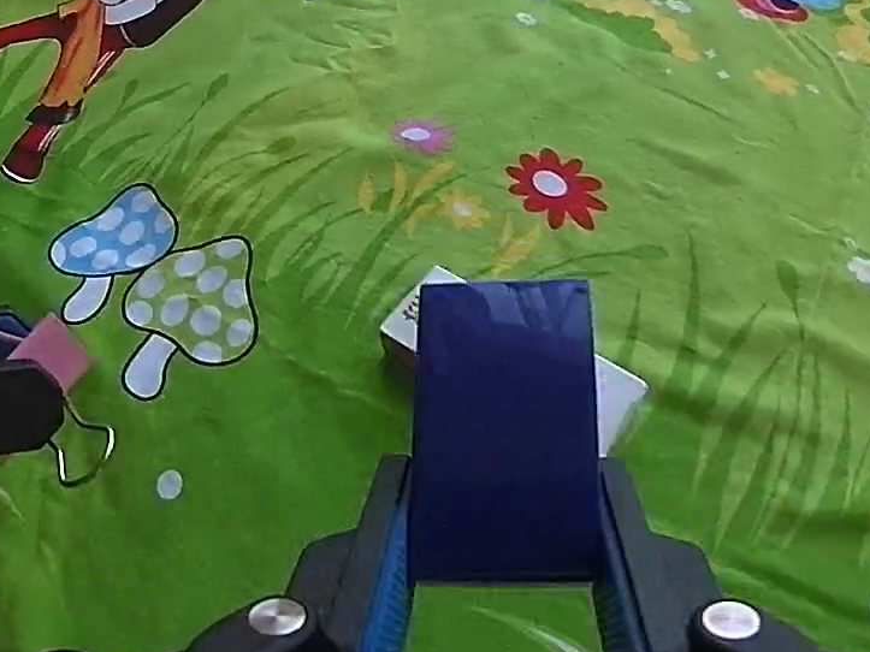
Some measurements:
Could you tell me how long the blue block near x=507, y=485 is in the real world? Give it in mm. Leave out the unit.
46
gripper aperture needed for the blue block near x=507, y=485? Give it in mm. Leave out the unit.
27
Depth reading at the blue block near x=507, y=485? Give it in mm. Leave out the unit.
107
